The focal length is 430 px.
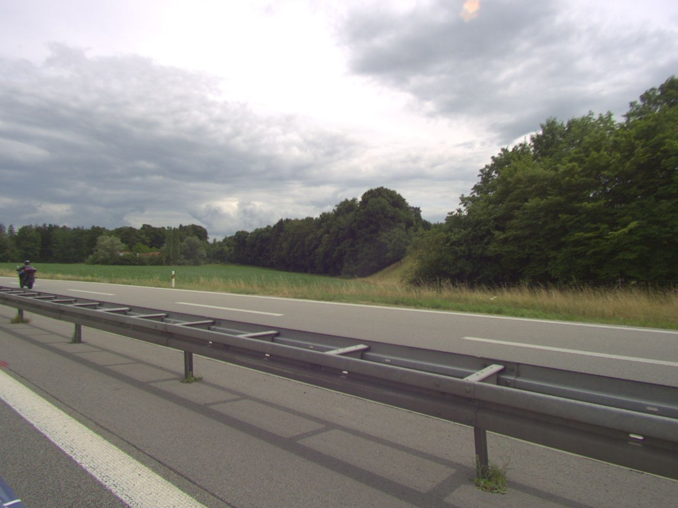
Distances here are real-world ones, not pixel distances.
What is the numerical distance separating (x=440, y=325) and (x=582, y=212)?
21.1 meters

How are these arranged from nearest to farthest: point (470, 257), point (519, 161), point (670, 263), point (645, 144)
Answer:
point (670, 263), point (645, 144), point (470, 257), point (519, 161)

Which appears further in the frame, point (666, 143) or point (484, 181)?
point (484, 181)

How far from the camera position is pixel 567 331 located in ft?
34.0

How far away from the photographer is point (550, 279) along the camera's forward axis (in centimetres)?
3045

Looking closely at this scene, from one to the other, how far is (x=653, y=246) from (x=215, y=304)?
87.6ft

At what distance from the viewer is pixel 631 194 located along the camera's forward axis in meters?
24.9

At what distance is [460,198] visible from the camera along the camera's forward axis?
43256 millimetres

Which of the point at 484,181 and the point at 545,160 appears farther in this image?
the point at 484,181

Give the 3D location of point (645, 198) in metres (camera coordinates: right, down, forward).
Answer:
(17.39, -3.08, 25.34)

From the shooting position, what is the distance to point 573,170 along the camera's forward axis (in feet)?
87.9

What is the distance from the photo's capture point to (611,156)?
83.7ft

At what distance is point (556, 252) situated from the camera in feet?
88.6

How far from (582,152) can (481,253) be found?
8.69 metres

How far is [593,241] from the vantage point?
24.3 metres

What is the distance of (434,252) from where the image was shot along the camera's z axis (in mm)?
33564

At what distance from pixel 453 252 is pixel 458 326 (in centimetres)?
2166

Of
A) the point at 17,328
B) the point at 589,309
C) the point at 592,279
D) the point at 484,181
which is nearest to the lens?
the point at 17,328

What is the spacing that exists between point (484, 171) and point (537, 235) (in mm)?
13495

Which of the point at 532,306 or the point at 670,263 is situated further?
the point at 670,263

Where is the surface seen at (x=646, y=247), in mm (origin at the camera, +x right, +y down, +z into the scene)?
(16181, -340, 23482)

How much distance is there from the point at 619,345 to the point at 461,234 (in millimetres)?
24320

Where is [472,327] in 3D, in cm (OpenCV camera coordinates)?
(330, 177, 1084)
